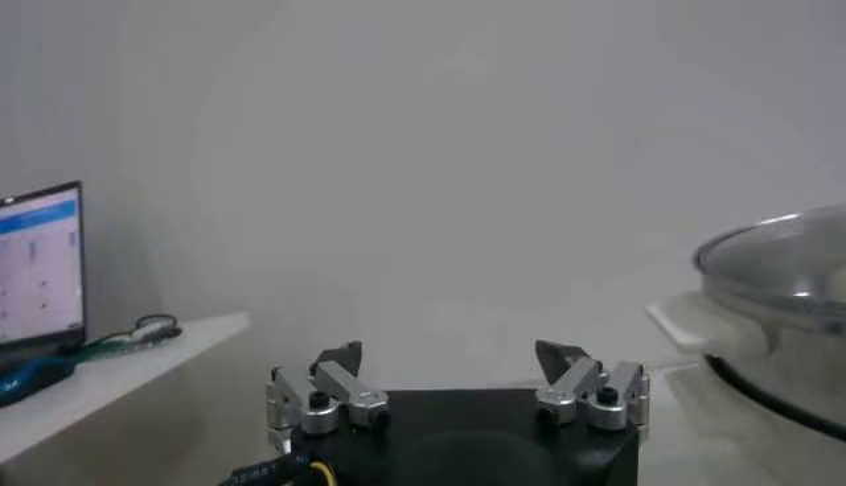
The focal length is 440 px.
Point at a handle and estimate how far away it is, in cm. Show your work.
Pixel: (706, 329)
Endpoints: (658, 302), (755, 356)
Size in pixels = sqrt((755 - 658)**2 + (356 - 302)**2) = 111 px
Physical size ~ 7.2 cm
Distance = focal length * physical size / size in pixels = 440 * 7.2 / 111 = 28.5 cm
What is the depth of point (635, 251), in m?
0.602
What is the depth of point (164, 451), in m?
0.774
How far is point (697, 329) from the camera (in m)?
0.271
